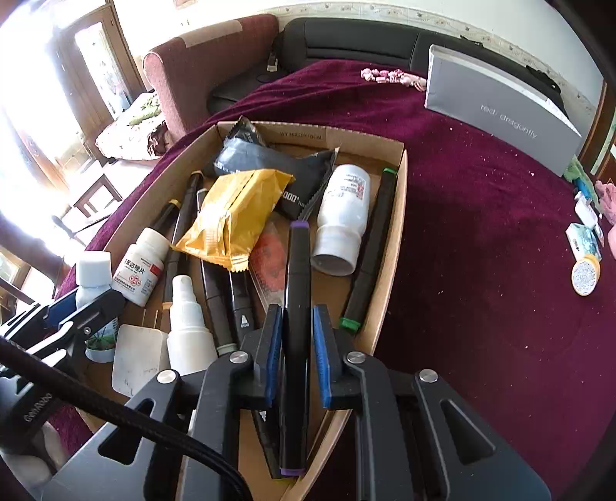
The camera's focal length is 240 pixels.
Comparing the spot at (412, 85) and the spot at (405, 328), the smaller distance from the camera belongs to the spot at (405, 328).
The direct distance between the spot at (320, 178) and the spot at (252, 77) works out to 1.288 metres.
The spot at (320, 178) sits 0.169 metres from the camera.
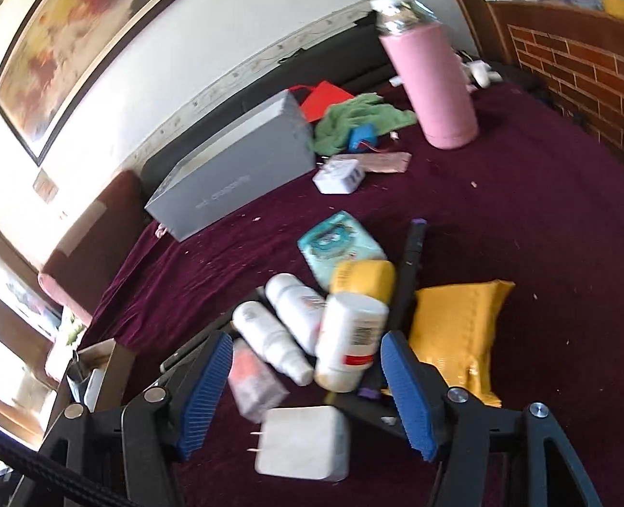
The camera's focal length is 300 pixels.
Comparing the spot at (340, 60) and the spot at (275, 243), the smaller distance from the camera belongs to the spot at (275, 243).
The direct distance between the spot at (453, 44) and the spot at (120, 182) works out to 2.066 metres.
The spot at (120, 182) sits 1.567 metres from the camera.
